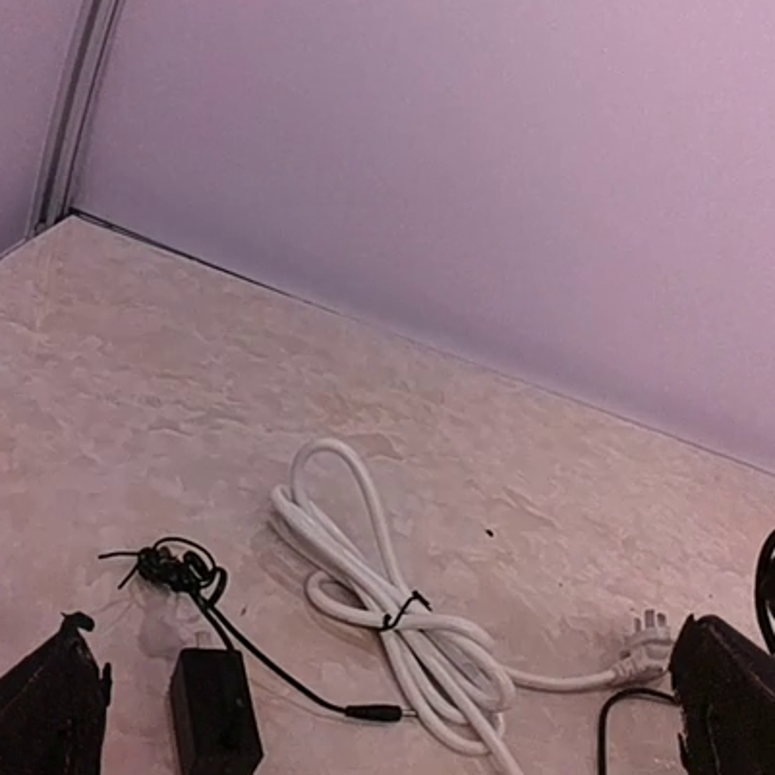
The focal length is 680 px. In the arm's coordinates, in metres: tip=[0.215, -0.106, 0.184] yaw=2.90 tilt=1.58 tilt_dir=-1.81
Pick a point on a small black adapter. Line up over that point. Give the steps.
Small black adapter: at (215, 714)
Going straight down, the gripper lands: below the image
Gap right in the image: about -0.004 m
Gap up in the image: about 0.076 m
Image right, in the arm's axes = (cos(yaw), sin(yaw)) = (cos(2.90), sin(2.90)) = (-0.971, 0.239)
Image up, in the arm's axes = (-sin(yaw), cos(yaw)) = (-0.239, -0.971)
Move = gap right * image right + gap up * image up = -0.004 * (-0.971, 0.239) + 0.076 * (-0.239, -0.971) = (-0.014, -0.075) m
Goal = tip + move = (0.215, -0.106) + (-0.014, -0.075) = (0.201, -0.181) m
Distance to move = sqrt((-0.014)^2 + (-0.075)^2) = 0.076 m
Lined up before moving (within 0.02 m)? 0.076 >= 0.02, so no
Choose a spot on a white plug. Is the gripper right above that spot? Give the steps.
White plug: at (644, 646)
Going straight down, the gripper lands: below the image
Gap right in the image: about 0.237 m
Gap up in the image: about 0.177 m
Image right, in the arm's axes = (cos(yaw), sin(yaw)) = (cos(2.90), sin(2.90)) = (-0.971, 0.239)
Image up, in the arm's axes = (-sin(yaw), cos(yaw)) = (-0.239, -0.971)
Move = gap right * image right + gap up * image up = 0.237 * (-0.971, 0.239) + 0.177 * (-0.239, -0.971) = (-0.272, -0.115) m
Goal = tip + move = (0.215, -0.106) + (-0.272, -0.115) = (-0.057, -0.221) m
Distance to move = sqrt((-0.272)^2 + (-0.115)^2) = 0.295 m
Lined up (within 0.02 m)? 0.295 >= 0.02, so no
